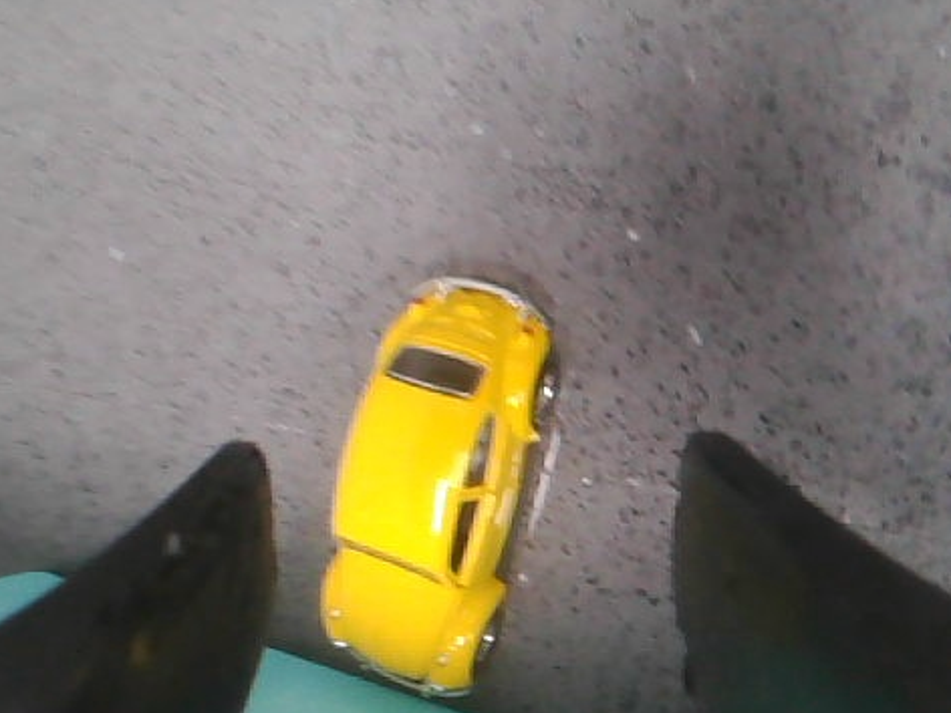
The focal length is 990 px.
length of the yellow beetle at pixel (x=456, y=403) (metres): 0.11
breadth of the yellow beetle at pixel (x=456, y=403) (metres): 0.05
